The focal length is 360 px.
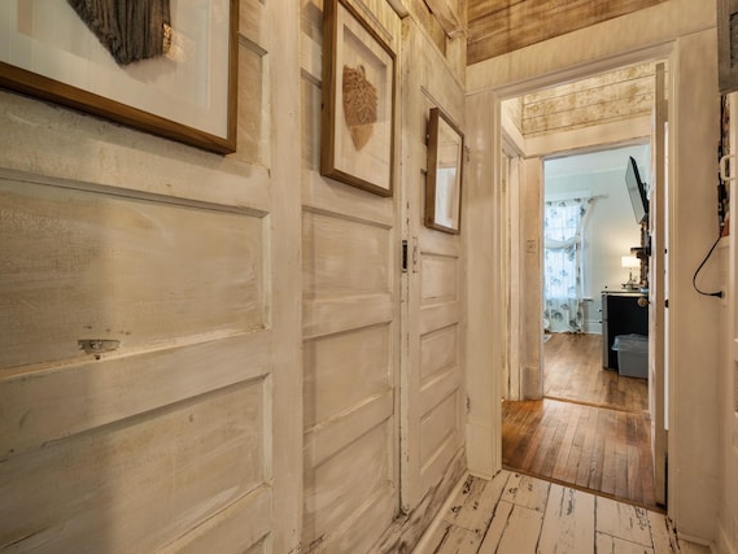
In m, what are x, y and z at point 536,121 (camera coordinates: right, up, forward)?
(1.49, 1.39, 3.24)

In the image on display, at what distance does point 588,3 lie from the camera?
1.75m

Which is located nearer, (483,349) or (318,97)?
(318,97)

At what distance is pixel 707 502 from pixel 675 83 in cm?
176

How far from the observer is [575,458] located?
218 centimetres

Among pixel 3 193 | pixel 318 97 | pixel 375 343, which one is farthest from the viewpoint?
pixel 375 343

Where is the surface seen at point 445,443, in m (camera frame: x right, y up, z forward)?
(0.37, -0.82, 1.77)

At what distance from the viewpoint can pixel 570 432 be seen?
253 cm

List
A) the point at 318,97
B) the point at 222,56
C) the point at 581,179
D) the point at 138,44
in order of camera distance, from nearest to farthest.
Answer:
the point at 138,44 < the point at 222,56 < the point at 318,97 < the point at 581,179

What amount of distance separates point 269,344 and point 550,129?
3337mm

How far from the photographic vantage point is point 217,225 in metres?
0.68

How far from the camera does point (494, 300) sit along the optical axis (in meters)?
2.00

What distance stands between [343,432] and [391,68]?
1230 mm

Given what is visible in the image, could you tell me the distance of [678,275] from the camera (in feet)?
5.13

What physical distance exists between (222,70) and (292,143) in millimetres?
208

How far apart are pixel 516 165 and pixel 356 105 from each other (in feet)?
8.50

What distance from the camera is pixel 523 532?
1.58 m

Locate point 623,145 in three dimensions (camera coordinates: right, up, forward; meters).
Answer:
(2.05, 1.06, 2.95)

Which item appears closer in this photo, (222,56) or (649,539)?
(222,56)

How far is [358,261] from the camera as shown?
3.79ft

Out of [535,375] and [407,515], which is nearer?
[407,515]

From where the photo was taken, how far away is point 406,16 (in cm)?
139

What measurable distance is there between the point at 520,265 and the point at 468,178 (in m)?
1.49
